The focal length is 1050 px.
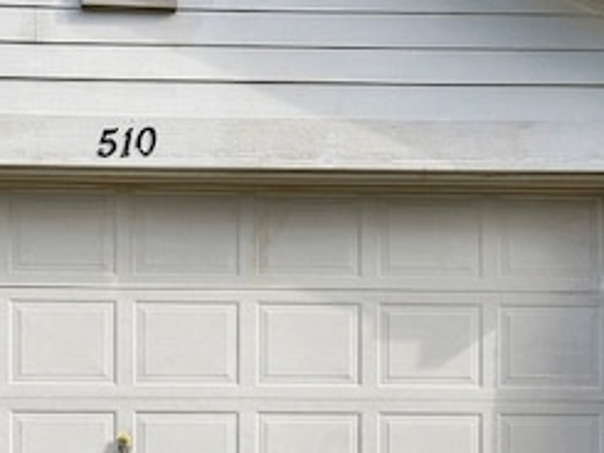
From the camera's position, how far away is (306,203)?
608 centimetres

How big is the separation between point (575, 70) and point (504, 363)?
65.4 inches

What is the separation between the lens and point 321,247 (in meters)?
6.08

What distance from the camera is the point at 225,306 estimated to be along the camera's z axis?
5937 mm

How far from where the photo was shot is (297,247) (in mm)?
6052

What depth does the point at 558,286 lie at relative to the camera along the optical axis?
20.5 feet

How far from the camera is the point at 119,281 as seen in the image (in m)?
5.84

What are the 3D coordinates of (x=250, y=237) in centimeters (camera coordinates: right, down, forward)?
(-30, 7, 600)

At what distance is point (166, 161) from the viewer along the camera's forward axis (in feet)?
18.5

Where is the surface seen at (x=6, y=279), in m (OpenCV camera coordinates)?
(-1.66, 0.29, 5.73)

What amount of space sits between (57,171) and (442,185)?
7.08ft

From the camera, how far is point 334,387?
599cm

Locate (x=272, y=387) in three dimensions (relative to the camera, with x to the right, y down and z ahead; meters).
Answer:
(-0.17, 0.92, 5.93)

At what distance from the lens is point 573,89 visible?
605 cm
